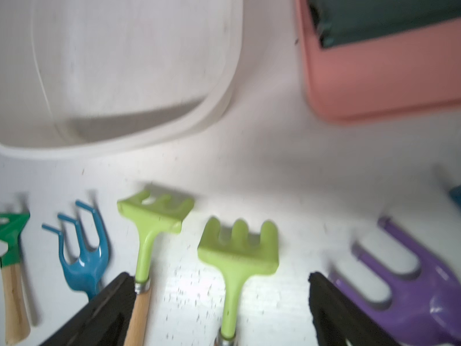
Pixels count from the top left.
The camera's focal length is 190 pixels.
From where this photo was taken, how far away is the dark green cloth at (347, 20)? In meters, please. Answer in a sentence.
It's about 0.166 m away.
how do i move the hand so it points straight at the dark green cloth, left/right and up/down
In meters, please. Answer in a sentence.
Jog 0.109 m right and 0.121 m up.
